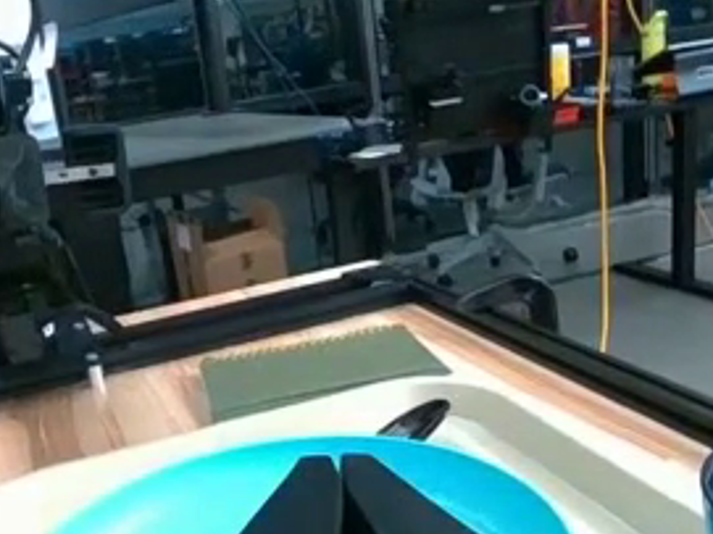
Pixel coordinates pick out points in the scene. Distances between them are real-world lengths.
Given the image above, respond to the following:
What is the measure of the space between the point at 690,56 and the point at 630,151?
1513 millimetres

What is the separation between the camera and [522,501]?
0.402m

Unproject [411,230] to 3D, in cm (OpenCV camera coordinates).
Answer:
(24.6, -16.6, 413.4)

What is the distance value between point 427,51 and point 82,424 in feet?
6.576

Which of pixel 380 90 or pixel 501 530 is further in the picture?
pixel 380 90

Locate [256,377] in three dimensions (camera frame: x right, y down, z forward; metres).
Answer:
(-0.080, 0.088, 0.668)

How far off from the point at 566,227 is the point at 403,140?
1.857m

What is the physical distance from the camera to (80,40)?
4.528ft

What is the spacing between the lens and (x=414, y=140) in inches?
99.40

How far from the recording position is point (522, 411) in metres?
0.532

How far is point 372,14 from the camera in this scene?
3.795 meters

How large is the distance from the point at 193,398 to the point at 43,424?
0.385 ft

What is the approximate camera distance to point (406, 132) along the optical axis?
2532 millimetres

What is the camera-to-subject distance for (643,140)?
4.503m

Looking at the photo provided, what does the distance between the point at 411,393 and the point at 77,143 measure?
292 mm

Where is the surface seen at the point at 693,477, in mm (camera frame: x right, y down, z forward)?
(179, 114, 471)

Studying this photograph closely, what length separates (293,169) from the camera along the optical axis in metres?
1.202

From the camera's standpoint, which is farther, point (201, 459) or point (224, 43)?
point (224, 43)

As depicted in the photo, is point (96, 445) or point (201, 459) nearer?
point (201, 459)

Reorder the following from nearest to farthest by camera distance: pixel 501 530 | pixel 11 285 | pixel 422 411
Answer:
pixel 501 530, pixel 422 411, pixel 11 285

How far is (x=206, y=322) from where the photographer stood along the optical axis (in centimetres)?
80.7

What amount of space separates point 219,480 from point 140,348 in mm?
315

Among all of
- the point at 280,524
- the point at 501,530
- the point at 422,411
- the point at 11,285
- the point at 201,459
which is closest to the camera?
the point at 280,524
